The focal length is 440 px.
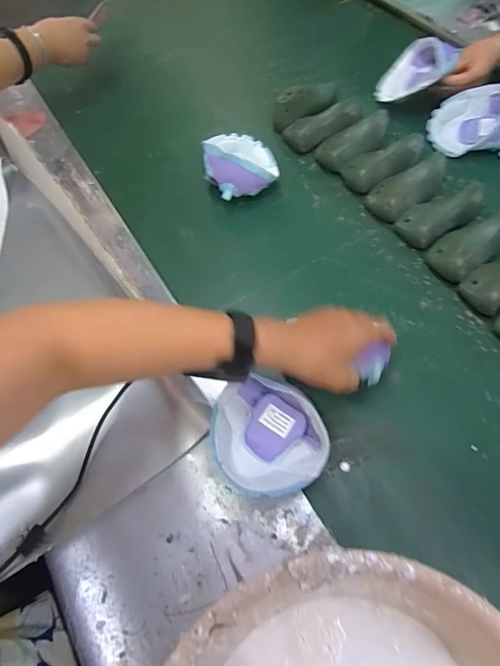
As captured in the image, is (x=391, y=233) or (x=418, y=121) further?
(x=418, y=121)

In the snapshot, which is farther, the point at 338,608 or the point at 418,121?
the point at 418,121

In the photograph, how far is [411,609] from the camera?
1.204ft

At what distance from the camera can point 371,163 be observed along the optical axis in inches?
28.19

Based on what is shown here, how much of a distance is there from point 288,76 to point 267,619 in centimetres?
95.9

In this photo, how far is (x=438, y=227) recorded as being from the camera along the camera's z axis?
0.639 m

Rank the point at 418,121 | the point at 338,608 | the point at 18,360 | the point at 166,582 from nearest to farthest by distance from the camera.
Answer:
the point at 18,360, the point at 338,608, the point at 166,582, the point at 418,121

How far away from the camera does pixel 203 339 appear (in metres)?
0.381

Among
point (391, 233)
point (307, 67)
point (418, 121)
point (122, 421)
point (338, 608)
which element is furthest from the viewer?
point (307, 67)

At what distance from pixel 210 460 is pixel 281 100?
25.17 inches

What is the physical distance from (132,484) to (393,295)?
42.1 cm

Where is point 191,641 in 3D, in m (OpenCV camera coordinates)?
(-0.041, 0.218, 0.318)

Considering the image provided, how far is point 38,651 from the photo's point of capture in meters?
0.440

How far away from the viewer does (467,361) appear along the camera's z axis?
0.568 meters

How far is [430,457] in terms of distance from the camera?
51.3 centimetres

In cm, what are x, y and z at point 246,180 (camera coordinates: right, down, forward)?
(-0.4, -24.6, 70.7)

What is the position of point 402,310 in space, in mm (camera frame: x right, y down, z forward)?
(215, -32, 610)

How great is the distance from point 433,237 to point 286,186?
25.9 centimetres

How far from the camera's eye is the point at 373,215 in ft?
2.302

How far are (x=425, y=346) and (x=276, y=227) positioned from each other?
30.0cm

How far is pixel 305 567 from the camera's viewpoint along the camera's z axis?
0.332 m

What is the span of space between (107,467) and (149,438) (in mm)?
52
